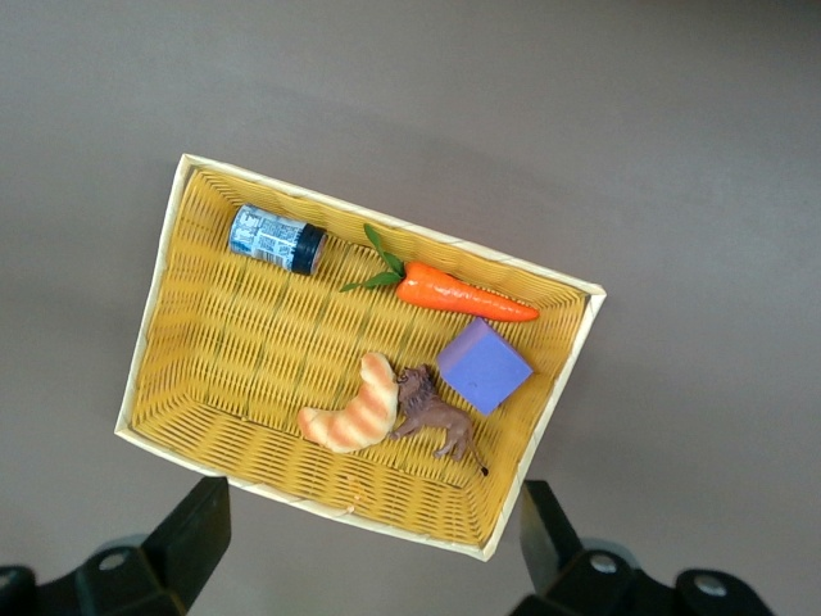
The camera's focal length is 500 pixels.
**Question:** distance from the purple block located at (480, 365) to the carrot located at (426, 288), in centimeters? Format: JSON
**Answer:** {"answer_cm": 8.7}

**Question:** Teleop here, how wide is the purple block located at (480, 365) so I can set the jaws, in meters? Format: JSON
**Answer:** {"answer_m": 0.075}

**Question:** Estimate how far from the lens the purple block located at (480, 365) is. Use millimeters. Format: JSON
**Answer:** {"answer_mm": 450}

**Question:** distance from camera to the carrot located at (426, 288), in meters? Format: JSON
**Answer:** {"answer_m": 0.466}

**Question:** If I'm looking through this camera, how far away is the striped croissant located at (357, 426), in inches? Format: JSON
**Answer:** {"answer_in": 19.4}

